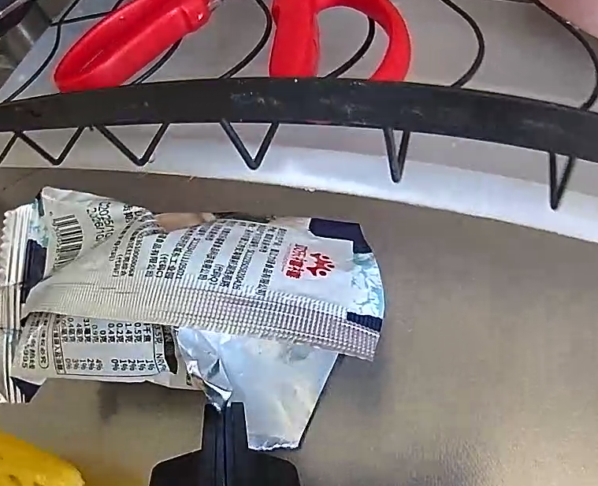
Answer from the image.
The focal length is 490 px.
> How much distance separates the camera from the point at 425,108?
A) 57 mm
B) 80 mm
B
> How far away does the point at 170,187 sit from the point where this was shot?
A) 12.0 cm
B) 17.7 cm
B
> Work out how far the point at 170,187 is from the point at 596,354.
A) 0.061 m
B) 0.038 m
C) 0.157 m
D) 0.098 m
C
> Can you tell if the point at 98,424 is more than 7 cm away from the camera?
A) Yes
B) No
A
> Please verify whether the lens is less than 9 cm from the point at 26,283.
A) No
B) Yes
A
